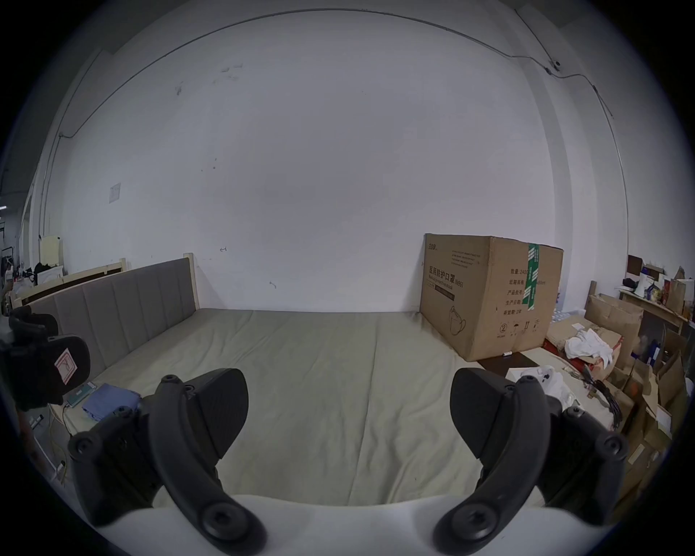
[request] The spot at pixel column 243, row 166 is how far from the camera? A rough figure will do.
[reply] 105cm
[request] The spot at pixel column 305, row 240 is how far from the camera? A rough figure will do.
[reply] 117cm
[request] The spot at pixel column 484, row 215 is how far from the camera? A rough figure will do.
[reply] 117cm
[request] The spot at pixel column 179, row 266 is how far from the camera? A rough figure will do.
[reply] 99cm
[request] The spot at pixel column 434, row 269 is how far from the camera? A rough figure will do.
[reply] 107cm
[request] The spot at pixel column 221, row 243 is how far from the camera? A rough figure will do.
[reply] 114cm
